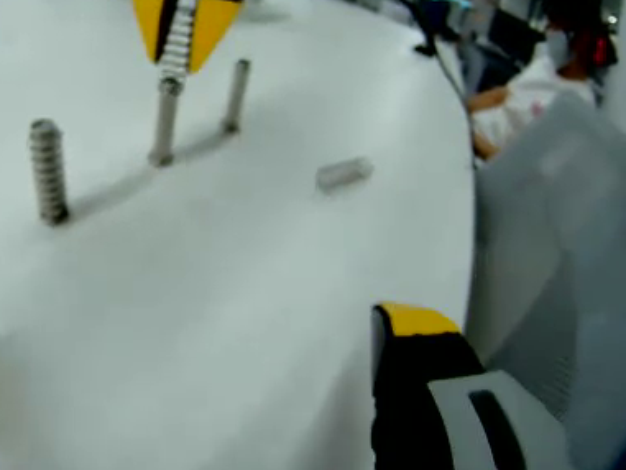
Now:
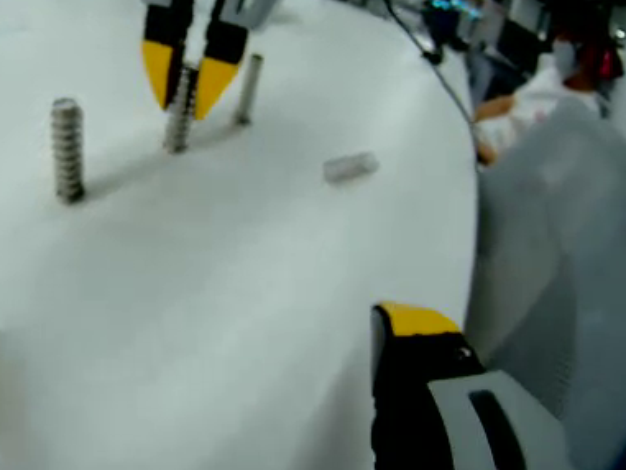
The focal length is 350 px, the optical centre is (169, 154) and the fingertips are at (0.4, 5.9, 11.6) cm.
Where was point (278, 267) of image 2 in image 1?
[271, 281]
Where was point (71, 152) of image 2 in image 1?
[52, 173]
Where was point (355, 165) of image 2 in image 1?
[350, 171]
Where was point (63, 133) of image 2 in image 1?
[42, 156]
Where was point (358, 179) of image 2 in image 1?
[354, 184]
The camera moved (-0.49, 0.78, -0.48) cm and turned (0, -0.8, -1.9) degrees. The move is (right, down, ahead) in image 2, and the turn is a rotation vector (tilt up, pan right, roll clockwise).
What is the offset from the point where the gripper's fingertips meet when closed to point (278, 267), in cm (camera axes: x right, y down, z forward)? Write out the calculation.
Match in image 1: (271, 281)
Lens distortion: too large to triangulate
Depth by eye ≈ 16.5 cm
Right of the camera ≈ 5.5 cm
Down from the camera ≈ 5.7 cm
Offset = (right, down, depth) − fingertips = (5.5, 5.7, 16.5) − (0.4, 5.9, 11.6) = (5.1, -0.2, 4.9) cm
Between the fingers? no
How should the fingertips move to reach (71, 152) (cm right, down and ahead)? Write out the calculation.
Match in image 1: (52, 173)
Lens distortion: too large to triangulate
Depth by eye ≈ 16.9 cm
Right of the camera ≈ -4.9 cm
Down from the camera ≈ -0.1 cm
Offset = (right, down, depth) − fingertips = (-4.9, -0.1, 16.9) − (0.4, 5.9, 11.6) = (-5.3, -6.0, 5.3) cm
Between the fingers? no
